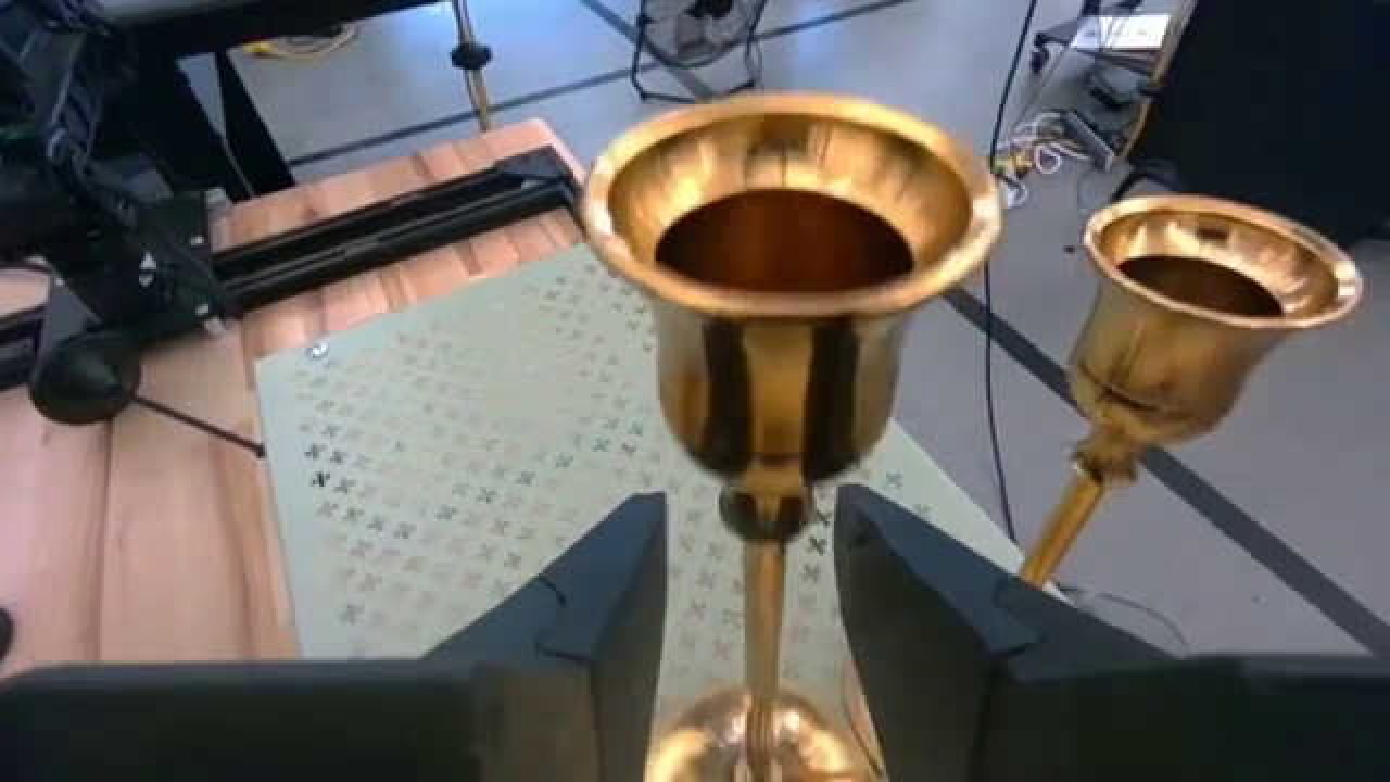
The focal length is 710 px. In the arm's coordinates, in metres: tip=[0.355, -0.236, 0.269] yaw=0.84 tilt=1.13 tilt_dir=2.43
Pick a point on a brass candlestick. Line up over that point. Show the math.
Brass candlestick: pixel (780, 350)
Spot straight below the gripper: (746, 773)
Gap right in the picture ~ 0.001 m
Gap up in the picture ~ -0.016 m, ignoring height (the point only appears above the landing spot because of the viewpoint)
Picture right, in the arm's axes = (cos(yaw), sin(yaw)) = (cos(0.84), sin(0.84)) = (0.667, 0.745)
Picture up, in the arm's axes = (-sin(yaw), cos(yaw)) = (-0.745, 0.667)
Move = gap right * picture right + gap up * picture up = 0.001 * (0.667, 0.745) + (-0.016) * (-0.745, 0.667) = (0.013, -0.010) m
Goal = tip + move = (0.355, -0.236) + (0.013, -0.010) = (0.368, -0.246) m
Distance to move = sqrt(0.013**2 + (-0.010)**2) = 0.016 m
Lined up before moving (within 0.02 m)? 0.016 < 0.02, so yes
